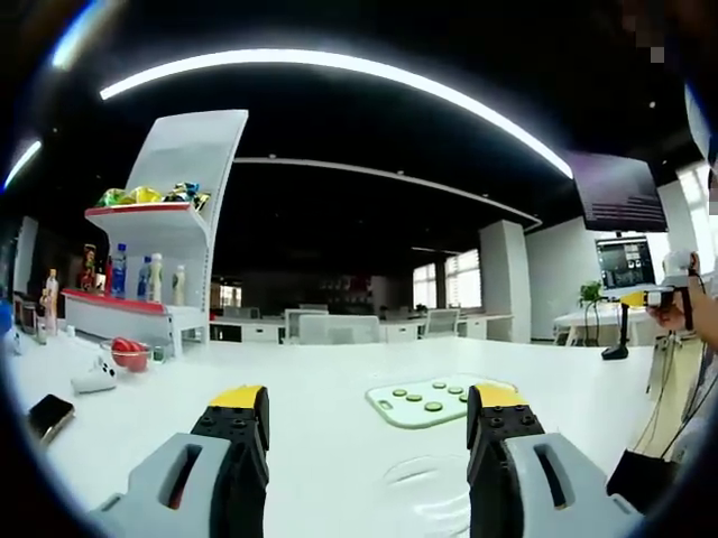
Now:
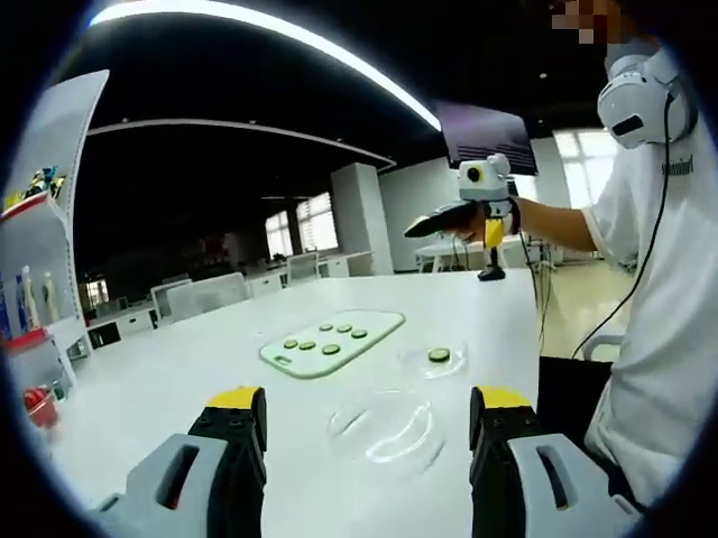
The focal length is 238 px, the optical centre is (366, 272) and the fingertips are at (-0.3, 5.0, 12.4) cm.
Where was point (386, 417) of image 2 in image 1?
[449, 482]
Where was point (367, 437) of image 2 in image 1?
[419, 494]
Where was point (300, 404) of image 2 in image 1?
[379, 446]
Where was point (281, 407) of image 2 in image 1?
[361, 443]
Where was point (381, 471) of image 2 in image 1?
[417, 528]
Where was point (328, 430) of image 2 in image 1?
[385, 476]
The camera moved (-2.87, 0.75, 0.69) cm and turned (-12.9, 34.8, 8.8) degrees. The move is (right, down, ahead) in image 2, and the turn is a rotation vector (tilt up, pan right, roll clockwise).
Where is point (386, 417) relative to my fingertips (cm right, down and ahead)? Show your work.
Same point in image 1: (449, 482)
Lens distortion: too large to triangulate
Depth ≈ 21.3 cm
Right of the camera ≈ 2.1 cm
Down from the camera ≈ 15.0 cm
Offset = (right, down, depth) - fingertips = (2.1, 15.0, 21.3) - (-0.3, 5.0, 12.4) = (2.4, 10.0, 8.9) cm
Between the fingers? no
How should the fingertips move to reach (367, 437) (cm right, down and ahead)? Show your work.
Same point in image 1: (419, 494)
Lens distortion: too large to triangulate
Depth ≈ 18.6 cm
Right of the camera ≈ 0.1 cm
Down from the camera ≈ 15.6 cm
Offset = (right, down, depth) - fingertips = (0.1, 15.6, 18.6) - (-0.3, 5.0, 12.4) = (0.4, 10.6, 6.2) cm
Between the fingers? no
